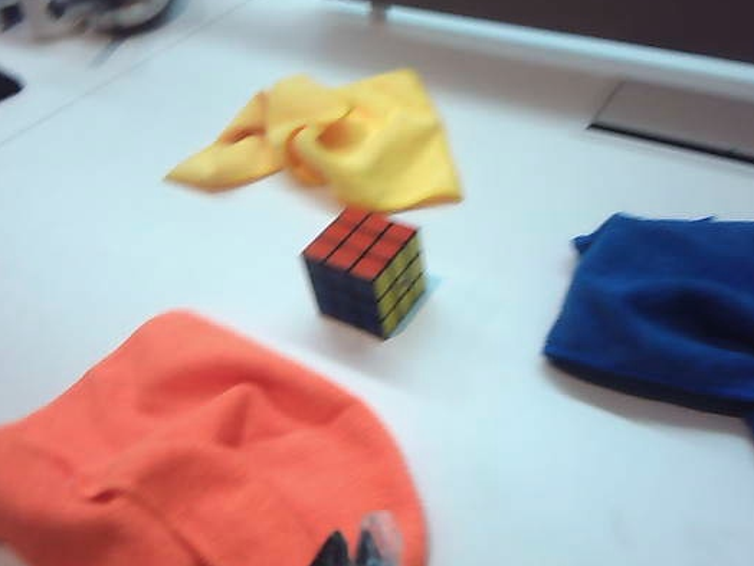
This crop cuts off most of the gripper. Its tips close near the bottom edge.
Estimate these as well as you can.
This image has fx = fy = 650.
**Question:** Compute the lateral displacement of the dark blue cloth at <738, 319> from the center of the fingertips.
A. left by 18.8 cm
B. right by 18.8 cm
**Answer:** B.

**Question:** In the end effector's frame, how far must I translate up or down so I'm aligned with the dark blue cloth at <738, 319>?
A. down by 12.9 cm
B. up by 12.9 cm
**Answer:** A.

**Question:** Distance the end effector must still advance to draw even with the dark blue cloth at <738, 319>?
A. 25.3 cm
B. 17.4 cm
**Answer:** A.

